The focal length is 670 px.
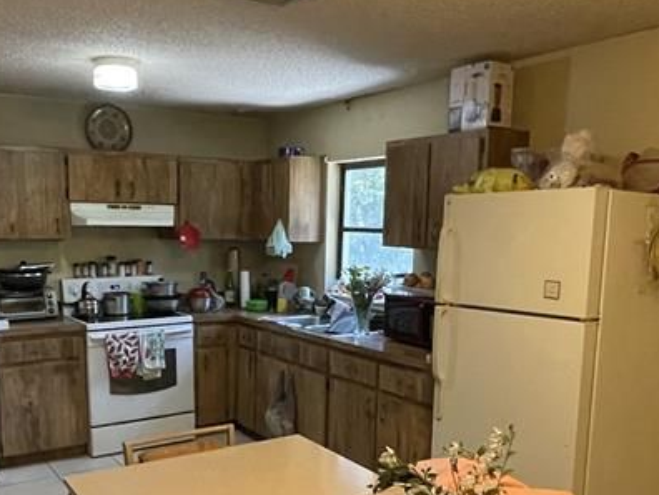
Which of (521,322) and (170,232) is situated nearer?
(521,322)

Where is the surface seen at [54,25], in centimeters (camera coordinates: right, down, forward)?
(-121, -94, 295)

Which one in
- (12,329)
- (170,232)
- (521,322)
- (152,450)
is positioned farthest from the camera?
(170,232)

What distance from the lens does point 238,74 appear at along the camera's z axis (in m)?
3.93

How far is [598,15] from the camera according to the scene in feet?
9.74

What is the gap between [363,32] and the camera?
312 centimetres

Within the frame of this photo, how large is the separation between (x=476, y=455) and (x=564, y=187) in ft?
5.46

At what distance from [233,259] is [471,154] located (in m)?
2.45

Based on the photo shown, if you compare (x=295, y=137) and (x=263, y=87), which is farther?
(x=295, y=137)

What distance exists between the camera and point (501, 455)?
137cm

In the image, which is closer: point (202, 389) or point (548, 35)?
point (548, 35)

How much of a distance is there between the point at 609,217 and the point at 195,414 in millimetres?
3140

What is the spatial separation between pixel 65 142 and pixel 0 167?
1.85 ft

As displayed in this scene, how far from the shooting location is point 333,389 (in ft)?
13.0

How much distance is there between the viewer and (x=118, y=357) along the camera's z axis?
4241 mm

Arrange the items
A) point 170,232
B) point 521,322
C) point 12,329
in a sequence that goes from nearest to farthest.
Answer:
point 521,322, point 12,329, point 170,232

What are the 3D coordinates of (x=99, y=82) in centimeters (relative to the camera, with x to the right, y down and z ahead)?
(-123, -85, 357)

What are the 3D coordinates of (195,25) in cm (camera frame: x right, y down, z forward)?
(-59, -93, 298)

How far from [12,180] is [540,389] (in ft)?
11.4

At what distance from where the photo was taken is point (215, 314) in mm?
4843

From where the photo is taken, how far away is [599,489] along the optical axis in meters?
2.67

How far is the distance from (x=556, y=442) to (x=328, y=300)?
2306mm

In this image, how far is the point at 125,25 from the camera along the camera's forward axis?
9.77 feet
